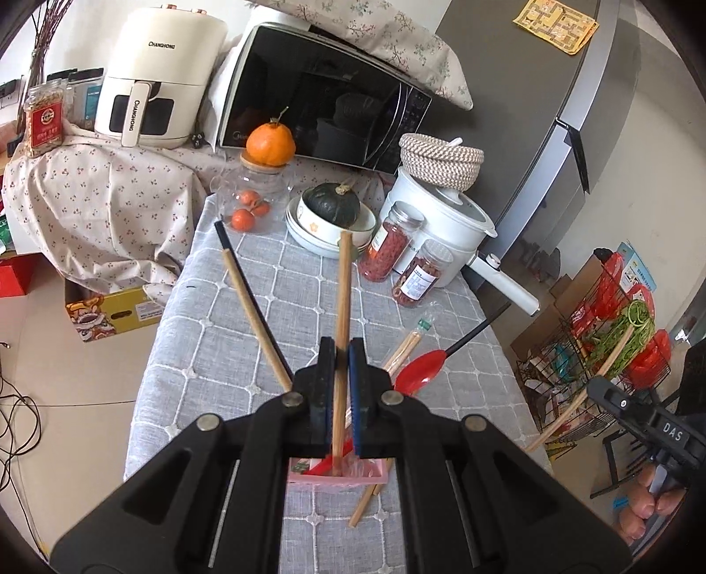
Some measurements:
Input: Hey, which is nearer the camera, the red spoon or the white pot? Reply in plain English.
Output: The red spoon is closest.
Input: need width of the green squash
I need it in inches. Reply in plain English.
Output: I'd say 4.1 inches.
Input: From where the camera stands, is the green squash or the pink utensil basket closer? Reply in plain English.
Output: The pink utensil basket is closer.
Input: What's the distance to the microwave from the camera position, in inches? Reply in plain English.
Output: Its depth is about 17.8 inches.
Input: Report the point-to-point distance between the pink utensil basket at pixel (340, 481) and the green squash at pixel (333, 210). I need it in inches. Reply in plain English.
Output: approx 15.8 inches
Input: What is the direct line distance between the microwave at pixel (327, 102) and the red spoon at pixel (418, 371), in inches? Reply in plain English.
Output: Roughly 19.6 inches.
